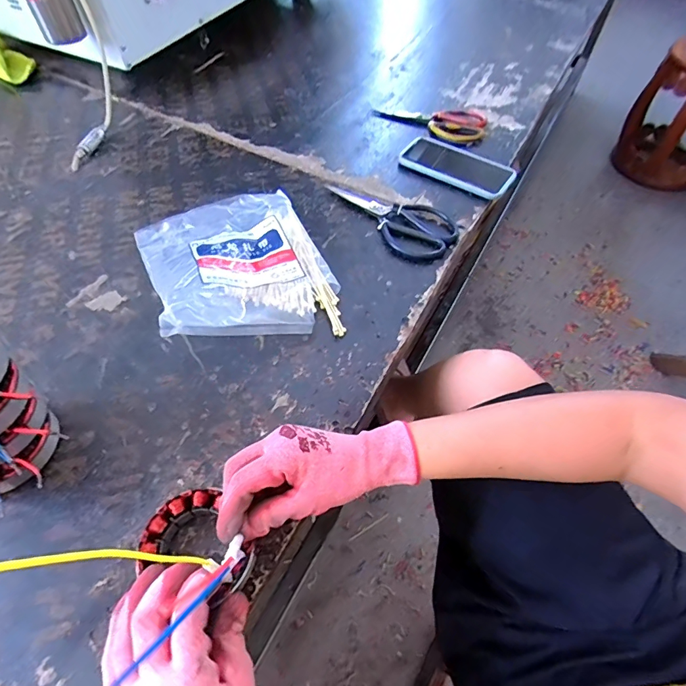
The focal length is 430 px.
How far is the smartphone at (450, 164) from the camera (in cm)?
66.2
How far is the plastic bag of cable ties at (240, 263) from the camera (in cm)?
50.7
